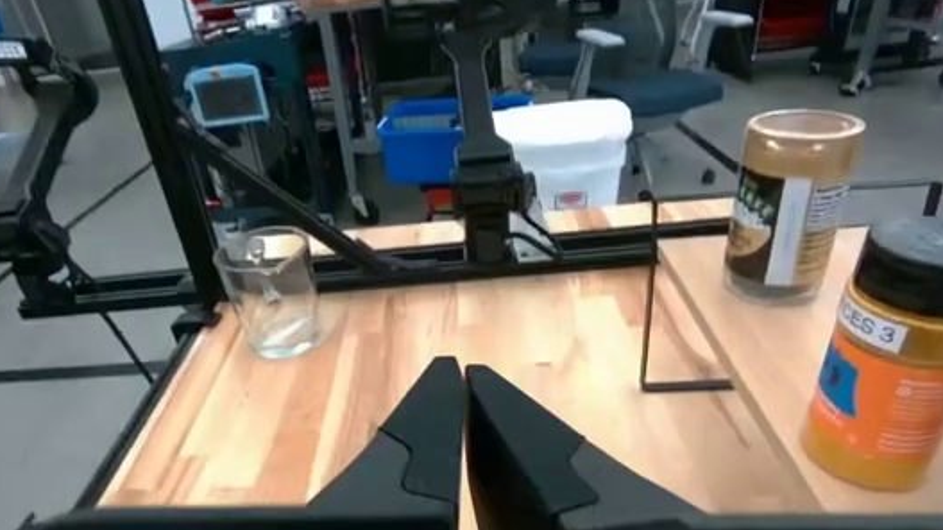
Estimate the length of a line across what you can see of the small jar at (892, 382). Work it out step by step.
True size ≈ 11.6 cm
Opposite edges: (862, 486), (940, 219)
Size in pixels = √((940 - 862)² + (486 - 219)²) = 278 px
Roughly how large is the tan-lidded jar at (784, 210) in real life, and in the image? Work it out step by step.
True size ≈ 11.8 cm
Opposite edges: (763, 297), (810, 110)
Size in pixels = √((810 - 763)² + (297 - 110)²) = 193 px
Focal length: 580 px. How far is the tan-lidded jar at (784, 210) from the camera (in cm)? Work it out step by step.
Distance from the camera = focal length · true size / size in pixels = 580 · 11.8 / 193 = 35.5 cm
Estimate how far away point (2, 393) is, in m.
2.021
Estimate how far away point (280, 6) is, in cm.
248.2
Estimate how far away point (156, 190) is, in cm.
365.6
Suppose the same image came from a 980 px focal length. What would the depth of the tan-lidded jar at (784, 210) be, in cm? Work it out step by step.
Distance from the camera = focal length · true size / size in pixels = 980 · 11.8 / 193 = 59.9 cm
